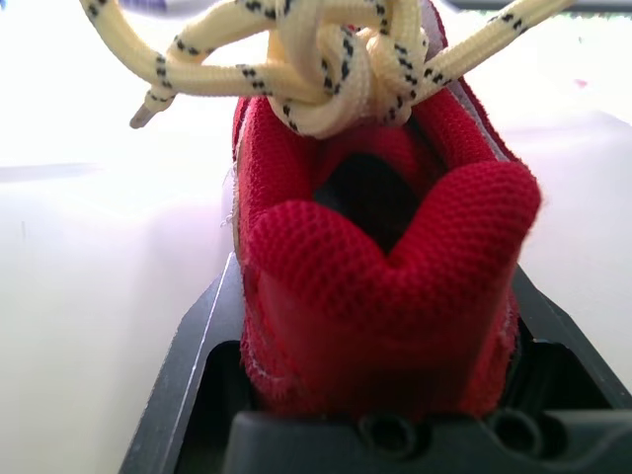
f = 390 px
Let me know the depth of the spot at pixel column 55, row 240. Measure in inches. Use a full sentence.
Answer: The spot at pixel column 55, row 240 lies at roughly 5.7 inches from the camera.
Could you estimate how far the spot at pixel column 490, row 141 is from the camera? Measure in inches. Use a full sentence.
Answer: The distance from the camera to the spot at pixel column 490, row 141 is 2.5 inches.
The spot at pixel column 247, row 123 and the spot at pixel column 171, row 273: how much farther off is the second one? Measure in inches. Use a full sentence.
Answer: From the camera, the spot at pixel column 171, row 273 is more distant than the spot at pixel column 247, row 123 by 2.7 inches.
